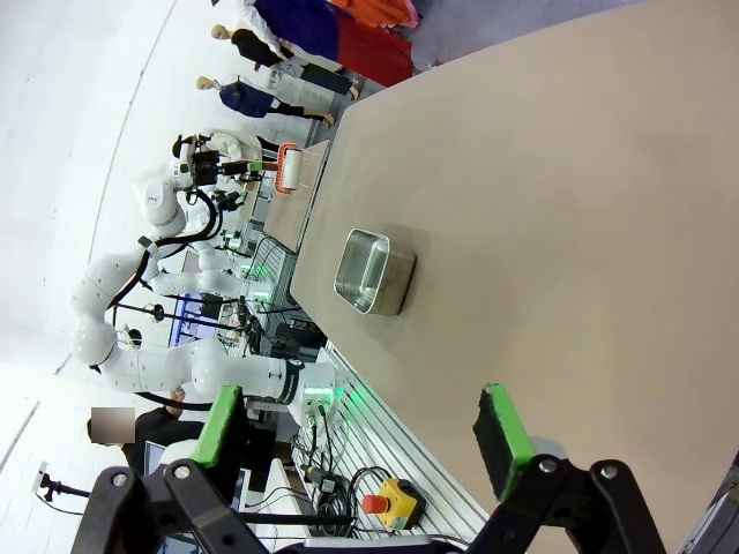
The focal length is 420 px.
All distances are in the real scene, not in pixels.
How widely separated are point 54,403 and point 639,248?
4.521 metres

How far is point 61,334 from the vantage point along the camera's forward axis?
3941 millimetres

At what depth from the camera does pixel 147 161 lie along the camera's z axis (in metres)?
4.041

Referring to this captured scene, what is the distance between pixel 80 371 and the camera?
3.855 meters

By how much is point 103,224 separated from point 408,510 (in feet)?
15.115

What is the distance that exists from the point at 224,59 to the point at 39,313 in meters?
3.638

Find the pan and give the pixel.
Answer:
[375,271]

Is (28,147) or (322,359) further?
(28,147)

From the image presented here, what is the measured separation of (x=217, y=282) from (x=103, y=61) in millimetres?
3584

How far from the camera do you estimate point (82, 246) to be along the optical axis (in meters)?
3.915

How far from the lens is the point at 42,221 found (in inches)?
142.90

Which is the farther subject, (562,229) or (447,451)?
(447,451)

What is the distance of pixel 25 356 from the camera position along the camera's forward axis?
3620mm

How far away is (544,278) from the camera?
417 millimetres

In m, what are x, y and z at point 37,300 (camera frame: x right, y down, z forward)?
(-3.853, 0.175, 3.751)

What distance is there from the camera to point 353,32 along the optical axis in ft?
7.350

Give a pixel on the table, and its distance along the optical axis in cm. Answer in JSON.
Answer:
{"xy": [577, 174], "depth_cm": 39.8}

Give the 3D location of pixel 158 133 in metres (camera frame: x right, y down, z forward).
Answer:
(-2.344, -1.680, 4.010)

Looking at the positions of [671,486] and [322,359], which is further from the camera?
[322,359]
